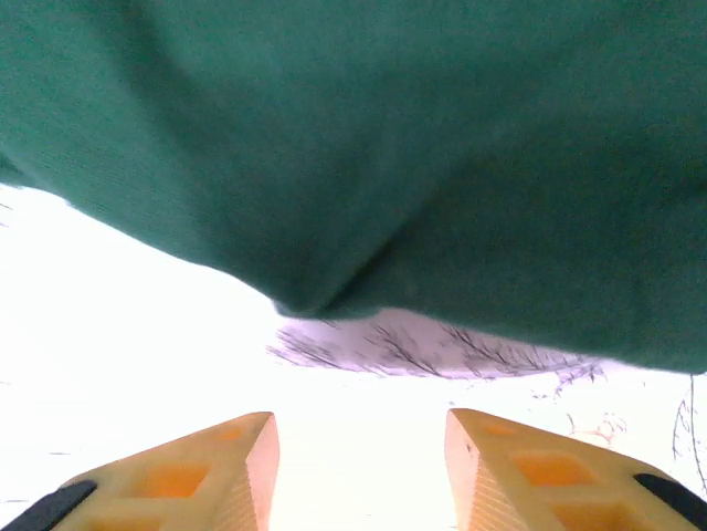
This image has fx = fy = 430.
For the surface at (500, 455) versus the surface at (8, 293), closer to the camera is the surface at (500, 455).
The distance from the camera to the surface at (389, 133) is 11.0 cm.
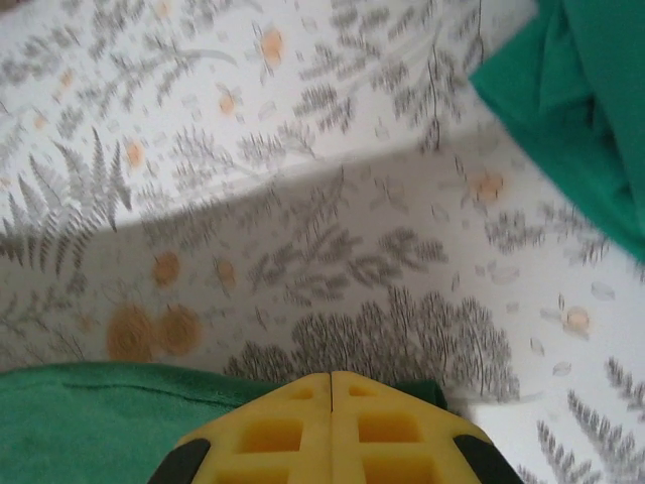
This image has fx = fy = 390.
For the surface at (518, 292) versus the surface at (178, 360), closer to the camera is the surface at (518, 292).
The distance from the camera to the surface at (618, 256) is 15.4 cm.
